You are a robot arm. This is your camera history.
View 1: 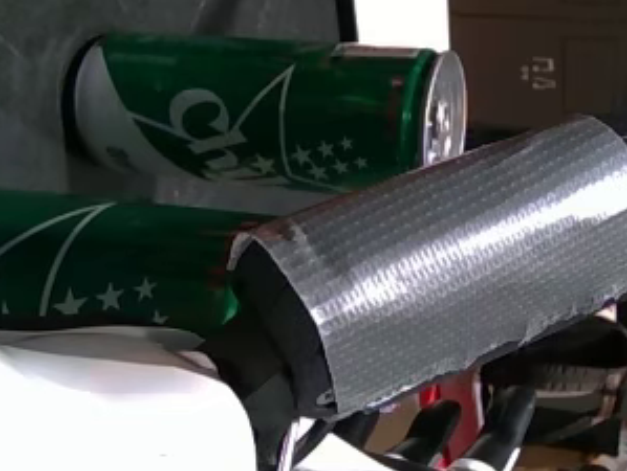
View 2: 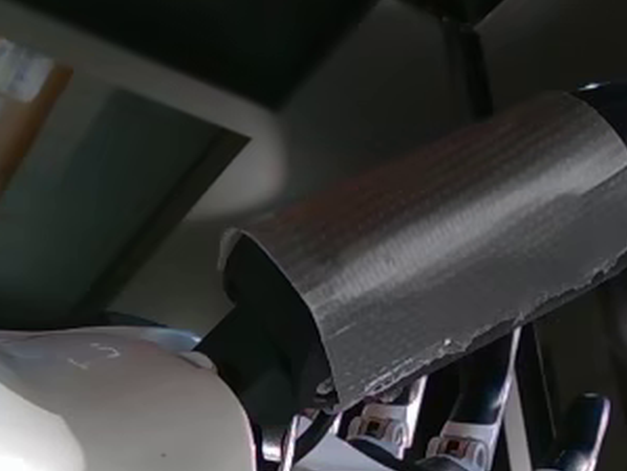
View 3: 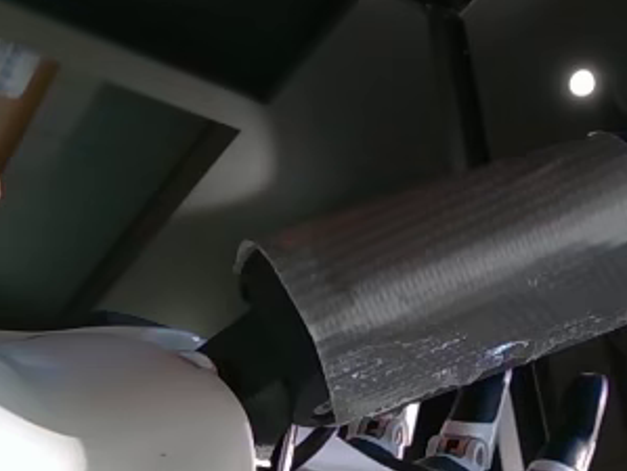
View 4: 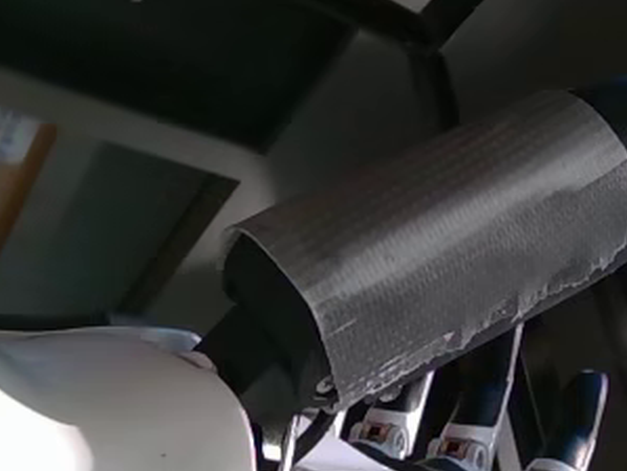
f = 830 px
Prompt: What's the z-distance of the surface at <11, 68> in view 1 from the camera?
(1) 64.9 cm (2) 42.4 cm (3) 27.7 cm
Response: 3

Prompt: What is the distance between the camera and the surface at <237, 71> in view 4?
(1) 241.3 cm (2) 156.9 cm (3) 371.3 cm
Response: 3

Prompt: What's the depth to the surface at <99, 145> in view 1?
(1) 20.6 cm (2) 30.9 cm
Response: 2

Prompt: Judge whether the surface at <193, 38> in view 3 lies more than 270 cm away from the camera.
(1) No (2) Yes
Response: 2

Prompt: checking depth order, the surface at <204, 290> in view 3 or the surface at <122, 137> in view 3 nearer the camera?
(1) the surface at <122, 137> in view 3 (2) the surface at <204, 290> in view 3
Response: 1

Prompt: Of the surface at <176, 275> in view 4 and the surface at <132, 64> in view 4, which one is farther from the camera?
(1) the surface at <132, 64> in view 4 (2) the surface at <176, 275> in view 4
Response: 2

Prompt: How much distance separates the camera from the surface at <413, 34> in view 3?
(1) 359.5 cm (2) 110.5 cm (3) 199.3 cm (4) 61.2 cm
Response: 1

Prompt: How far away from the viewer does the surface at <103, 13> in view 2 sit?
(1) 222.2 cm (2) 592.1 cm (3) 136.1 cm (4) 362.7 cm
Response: 4

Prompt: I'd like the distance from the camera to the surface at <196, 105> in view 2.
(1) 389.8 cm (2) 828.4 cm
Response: 1

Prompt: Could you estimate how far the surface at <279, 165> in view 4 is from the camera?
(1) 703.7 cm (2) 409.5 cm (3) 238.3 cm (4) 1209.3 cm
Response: 2

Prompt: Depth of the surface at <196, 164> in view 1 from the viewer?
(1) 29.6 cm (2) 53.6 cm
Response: 1

